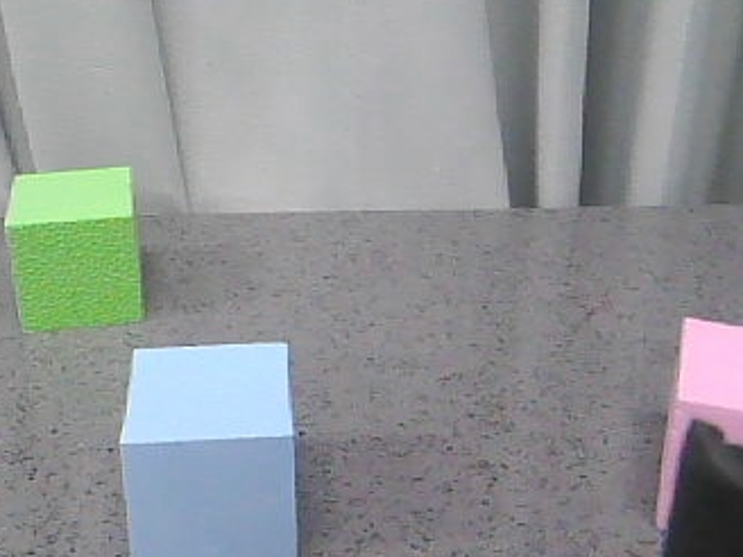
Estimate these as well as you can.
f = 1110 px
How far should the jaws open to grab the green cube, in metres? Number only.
0.059
